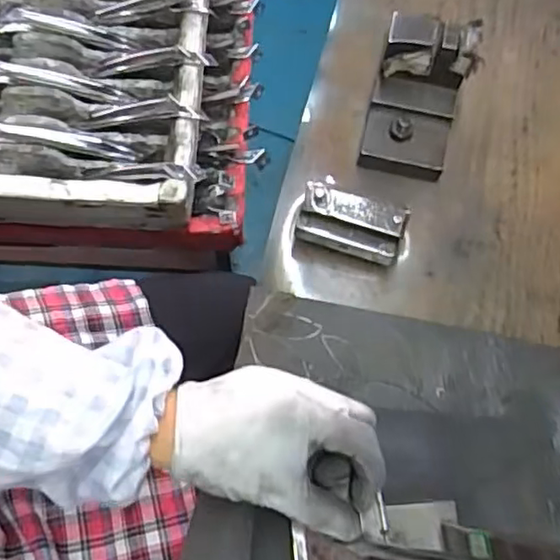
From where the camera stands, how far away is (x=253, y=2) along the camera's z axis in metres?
0.792

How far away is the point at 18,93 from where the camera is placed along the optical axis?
0.621 metres

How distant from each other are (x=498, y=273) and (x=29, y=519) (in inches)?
14.68

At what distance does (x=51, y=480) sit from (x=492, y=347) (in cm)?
29.8

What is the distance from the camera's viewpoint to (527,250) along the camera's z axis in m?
0.472

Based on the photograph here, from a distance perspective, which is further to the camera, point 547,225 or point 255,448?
point 547,225

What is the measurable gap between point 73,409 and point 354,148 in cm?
28.3

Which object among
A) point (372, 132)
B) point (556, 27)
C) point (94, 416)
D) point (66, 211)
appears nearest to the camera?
point (94, 416)

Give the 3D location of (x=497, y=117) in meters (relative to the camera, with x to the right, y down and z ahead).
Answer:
(0.171, -0.129, 0.498)

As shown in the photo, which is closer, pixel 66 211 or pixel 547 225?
pixel 547 225

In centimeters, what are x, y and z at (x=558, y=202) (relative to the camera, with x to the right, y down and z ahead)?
(21.2, -5.9, 48.7)

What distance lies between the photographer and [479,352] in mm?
443

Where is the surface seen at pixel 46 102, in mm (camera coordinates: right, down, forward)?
(-244, -186, 633)

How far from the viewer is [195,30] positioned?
2.145 feet

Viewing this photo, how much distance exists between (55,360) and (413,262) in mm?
256

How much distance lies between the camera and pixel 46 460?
1.064ft

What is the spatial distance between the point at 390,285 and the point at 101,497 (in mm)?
238

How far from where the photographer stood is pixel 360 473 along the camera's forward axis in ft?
1.160

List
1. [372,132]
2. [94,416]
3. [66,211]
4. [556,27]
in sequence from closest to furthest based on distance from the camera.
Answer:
[94,416] → [372,132] → [556,27] → [66,211]

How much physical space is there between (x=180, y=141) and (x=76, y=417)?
358mm

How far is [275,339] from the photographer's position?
0.443 m

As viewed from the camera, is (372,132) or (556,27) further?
(556,27)

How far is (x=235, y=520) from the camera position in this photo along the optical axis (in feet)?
1.337
